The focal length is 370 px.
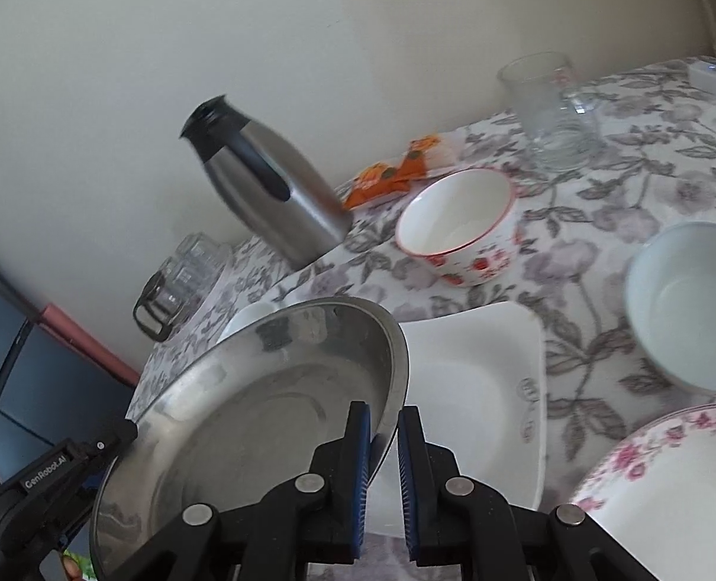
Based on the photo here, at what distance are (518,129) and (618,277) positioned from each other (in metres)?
0.29

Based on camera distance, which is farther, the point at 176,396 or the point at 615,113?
the point at 615,113

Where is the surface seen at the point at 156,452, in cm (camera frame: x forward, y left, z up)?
(21.5, 14.8, -11.3)

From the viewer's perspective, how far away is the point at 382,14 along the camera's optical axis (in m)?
0.44

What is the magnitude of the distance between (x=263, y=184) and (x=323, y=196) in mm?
114

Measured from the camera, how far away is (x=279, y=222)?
0.48 metres

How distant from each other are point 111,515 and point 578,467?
296 mm

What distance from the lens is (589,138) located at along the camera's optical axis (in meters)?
0.29

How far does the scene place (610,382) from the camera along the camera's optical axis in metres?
0.18

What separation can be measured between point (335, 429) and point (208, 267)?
64.3 centimetres

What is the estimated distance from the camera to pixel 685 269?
0.538 ft

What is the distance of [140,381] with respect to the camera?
0.72m

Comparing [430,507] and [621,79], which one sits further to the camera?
[621,79]

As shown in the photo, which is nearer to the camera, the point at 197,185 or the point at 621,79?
the point at 621,79

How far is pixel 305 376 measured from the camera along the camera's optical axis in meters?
0.21

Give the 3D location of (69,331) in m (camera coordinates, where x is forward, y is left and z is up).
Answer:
(1.257, 1.311, -0.151)

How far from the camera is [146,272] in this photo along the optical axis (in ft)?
3.15

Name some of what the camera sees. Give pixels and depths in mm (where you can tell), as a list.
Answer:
- white square plate [479, 393]: 240 mm
- clear glass jar [550, 109]
- round steel plate [265, 416]: 208 mm
- steel thermos jug [265, 186]: 397 mm
- red-patterned bowl [461, 227]: 359 mm
- white round bowl [709, 304]
